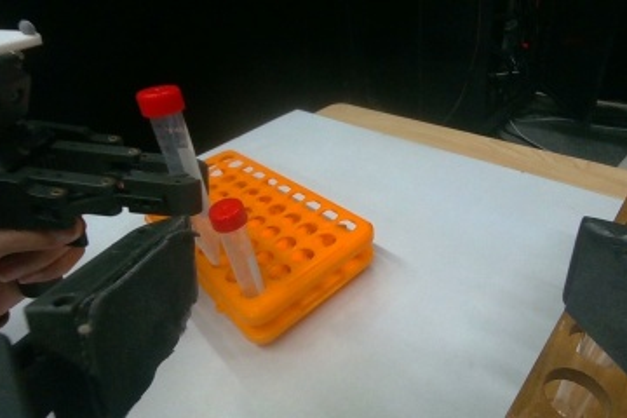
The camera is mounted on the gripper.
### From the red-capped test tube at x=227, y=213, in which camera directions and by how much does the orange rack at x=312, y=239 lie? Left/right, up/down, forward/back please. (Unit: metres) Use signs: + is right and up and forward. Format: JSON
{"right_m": 0.042, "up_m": -0.022, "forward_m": 0.086}

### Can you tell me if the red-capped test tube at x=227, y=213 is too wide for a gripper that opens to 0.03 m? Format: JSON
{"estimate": false}

